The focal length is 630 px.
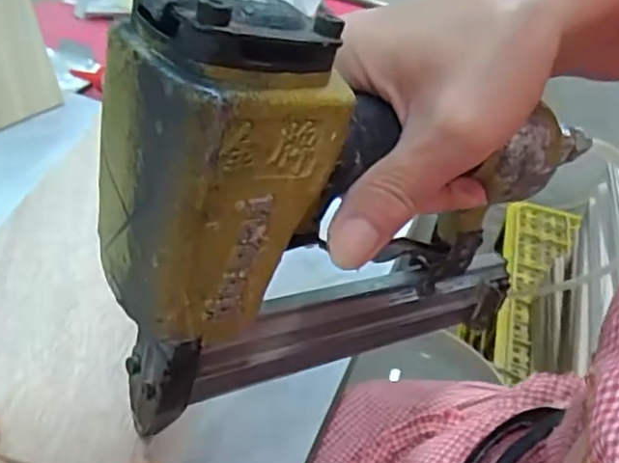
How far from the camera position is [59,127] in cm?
56.2

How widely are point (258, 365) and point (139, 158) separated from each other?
11.6 centimetres

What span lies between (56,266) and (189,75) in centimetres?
20.2

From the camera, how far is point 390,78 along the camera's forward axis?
0.699ft

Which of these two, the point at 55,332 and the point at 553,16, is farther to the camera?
the point at 55,332

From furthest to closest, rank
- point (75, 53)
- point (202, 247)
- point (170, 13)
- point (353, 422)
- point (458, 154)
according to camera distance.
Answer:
point (75, 53), point (353, 422), point (458, 154), point (202, 247), point (170, 13)

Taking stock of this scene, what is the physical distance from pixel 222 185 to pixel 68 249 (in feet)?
0.640

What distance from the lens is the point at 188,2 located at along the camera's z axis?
0.152 meters

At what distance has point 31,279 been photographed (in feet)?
1.018

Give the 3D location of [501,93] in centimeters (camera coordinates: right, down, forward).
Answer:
(6.4, -4.6, 21.1)

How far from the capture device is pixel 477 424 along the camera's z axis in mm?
401

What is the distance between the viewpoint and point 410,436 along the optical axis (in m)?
0.442

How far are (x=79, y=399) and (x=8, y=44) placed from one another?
0.416m

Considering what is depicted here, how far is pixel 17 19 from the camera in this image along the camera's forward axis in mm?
557

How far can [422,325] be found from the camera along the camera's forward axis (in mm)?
317

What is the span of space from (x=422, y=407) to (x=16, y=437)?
0.980ft

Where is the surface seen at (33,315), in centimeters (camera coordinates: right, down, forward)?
(-13.0, 4.0, 29.1)

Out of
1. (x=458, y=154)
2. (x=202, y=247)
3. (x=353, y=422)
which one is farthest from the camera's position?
(x=353, y=422)

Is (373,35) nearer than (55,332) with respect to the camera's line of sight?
Yes

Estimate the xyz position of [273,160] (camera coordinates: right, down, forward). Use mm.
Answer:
(-10, -19, 171)

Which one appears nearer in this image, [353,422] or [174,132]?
[174,132]

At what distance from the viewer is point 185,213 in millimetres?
165

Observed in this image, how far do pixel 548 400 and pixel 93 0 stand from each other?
76.8 centimetres
